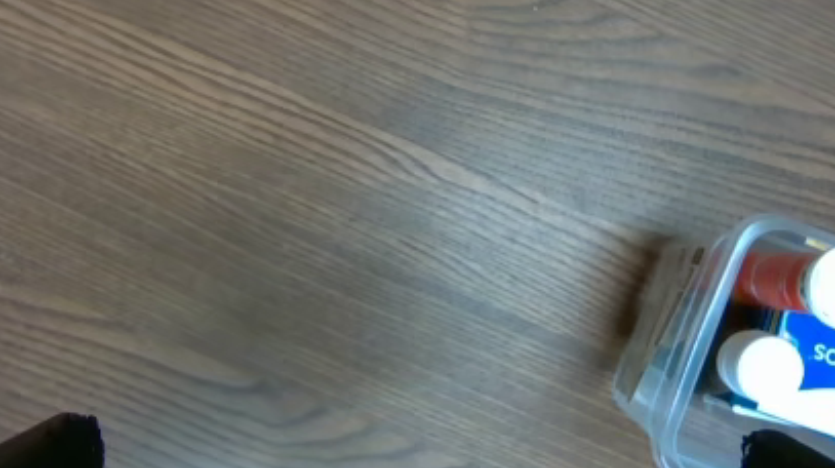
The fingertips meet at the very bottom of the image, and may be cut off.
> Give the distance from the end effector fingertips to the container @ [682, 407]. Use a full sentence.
The gap from the gripper tips to the container @ [682, 407] is around 9.4 inches.
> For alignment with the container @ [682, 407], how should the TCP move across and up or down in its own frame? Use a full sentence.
To line the gripper up with the container @ [682, 407] in its own frame, it should move 4.6 inches right and 5.2 inches down.
